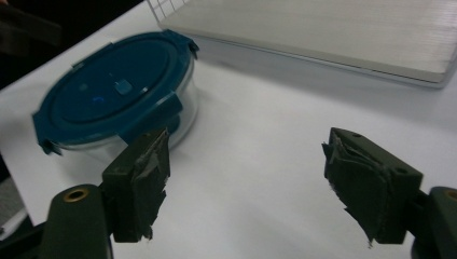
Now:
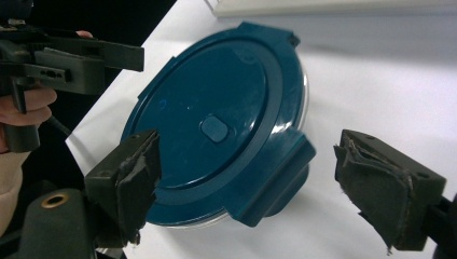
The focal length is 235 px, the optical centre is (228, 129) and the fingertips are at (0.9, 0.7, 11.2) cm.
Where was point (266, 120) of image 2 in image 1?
[158, 85]
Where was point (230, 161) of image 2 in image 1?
[127, 104]
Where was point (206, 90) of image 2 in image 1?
[126, 64]
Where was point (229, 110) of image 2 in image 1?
[137, 78]
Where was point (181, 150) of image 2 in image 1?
[96, 98]
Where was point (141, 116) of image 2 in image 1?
[74, 77]
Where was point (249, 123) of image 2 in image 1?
[147, 86]
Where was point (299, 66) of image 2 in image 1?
[189, 60]
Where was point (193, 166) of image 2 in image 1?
[99, 109]
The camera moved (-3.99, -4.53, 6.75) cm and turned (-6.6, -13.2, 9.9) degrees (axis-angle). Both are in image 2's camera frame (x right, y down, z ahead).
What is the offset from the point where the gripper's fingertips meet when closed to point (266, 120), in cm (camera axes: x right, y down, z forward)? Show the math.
In image 1: (158, 85)
Lens distortion: small
With the camera's turn undone = (158, 85) rotated by (6.6, 13.2, -9.9) degrees = (204, 67)
Parallax in x = 204 − 266 = -62 px
Pixels from centre = 204 − 228 = -24 px
Depth = (focal length × move right − pixels from centre × move ahead) ÷ parallax = (235 × (-3.99) − (-24) × 6.75) ÷ (-62) = (-937.65 − (-162)) ÷ (-62) = -775.65 ÷ (-62) = 12.5 cm
Right of the camera = (x − centre x) × depth ÷ focal length = (266 − 228) × 12.5 ÷ 235 = 2.0 cm
Down from the camera = (y − centre y) × depth ÷ focal length = (120 − 129) × 12.5 ÷ 235 = -0.5 cm
From the fingertips = (right, down, depth) − fingertips = (2.0, -0.5, 12.5) − (0.9, 0.7, 11.2) = (1.1, -1.2, 1.3) cm
Between the fingers? no
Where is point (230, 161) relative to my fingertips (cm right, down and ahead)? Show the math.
In image 1: (127, 104)
Lens distortion: small
With the camera's turn undone = (127, 104) rotated by (6.6, 13.2, -9.9) degrees = (180, 91)
Parallax in y = 91 − 161 = -70 px
Pixels from centre = 91 − 129 = -38 px
Depth = (focal length × move down − pixels from centre × move ahead) ÷ parallax = (235 × (-4.53) − (-38) × 6.75) ÷ (-70) = (-1064.55 − (-256.5)) ÷ (-70) = -808.05 ÷ (-70) = 11.5 cm
Right of the camera = (x − centre x) × depth ÷ focal length = (230 − 228) × 11.5 ÷ 235 = 0.1 cm
Down from the camera = (y − centre y) × depth ÷ focal length = (161 − 129) × 11.5 ÷ 235 = 1.6 cm
From the fingertips = (right, down, depth) − fingertips = (0.1, 1.6, 11.5) − (0.9, 0.7, 11.2) = (-0.8, 0.9, 0.3) cm
Between the fingers? yes
